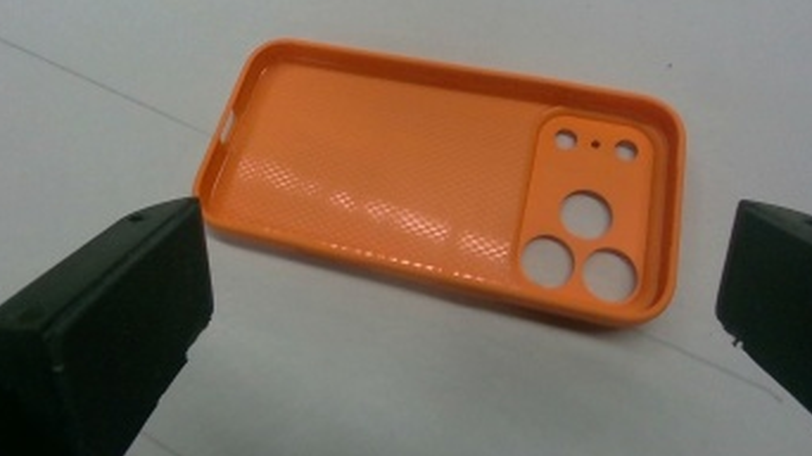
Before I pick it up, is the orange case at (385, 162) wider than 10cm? no
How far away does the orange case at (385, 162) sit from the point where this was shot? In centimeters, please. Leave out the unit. 18.2
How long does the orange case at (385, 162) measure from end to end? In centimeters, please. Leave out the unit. 15.7
